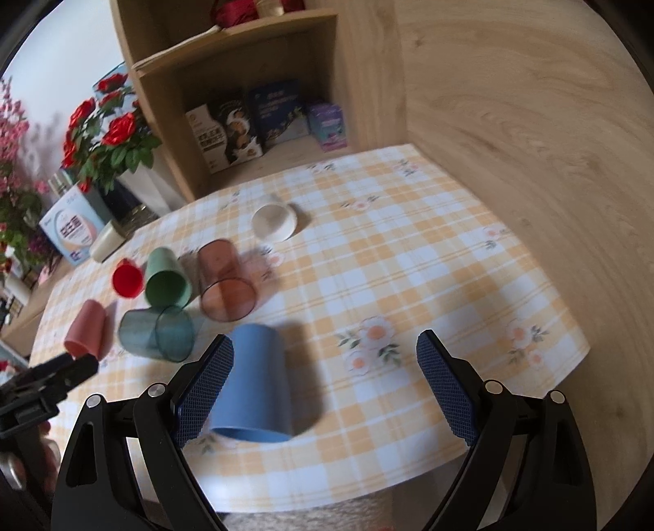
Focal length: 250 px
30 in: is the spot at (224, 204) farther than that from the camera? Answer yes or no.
no
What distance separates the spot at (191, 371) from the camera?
Maybe 0.08 m.
